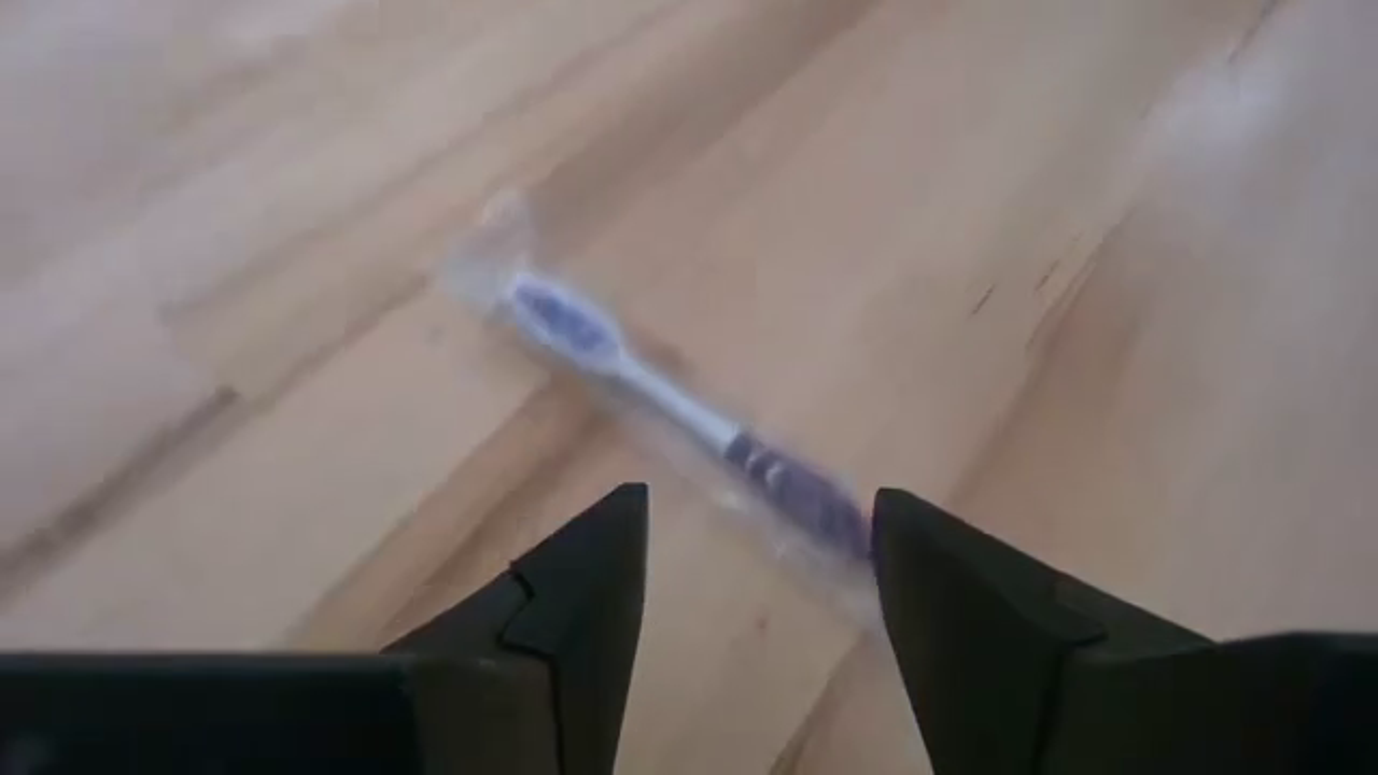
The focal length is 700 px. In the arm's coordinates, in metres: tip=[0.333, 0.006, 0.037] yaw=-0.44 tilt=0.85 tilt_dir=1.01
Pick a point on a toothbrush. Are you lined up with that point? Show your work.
Toothbrush: pixel (563, 321)
Going straight down, the gripper lands at: (712, 587)
Error right in the image ≈ -0.038 m
Error up in the image ≈ 0.066 m
Image right, in the arm's axes = (cos(yaw), sin(yaw)) = (cos(-0.44), sin(-0.44)) = (0.905, -0.426)
Image up, in the arm's axes = (-sin(yaw), cos(yaw)) = (0.426, 0.905)
Move = error right × image right + error up × image up = -0.038 × (0.905, -0.426) + 0.066 × (0.426, 0.905) = (-0.006, 0.076) m
Target = tip + move = (0.333, 0.006) + (-0.006, 0.076) = (0.327, 0.082) m
Length of the move = √((-0.006)² + 0.076²) = 0.076 m
Lined up (within 0.02 m)? 0.076 ≥ 0.02, so no
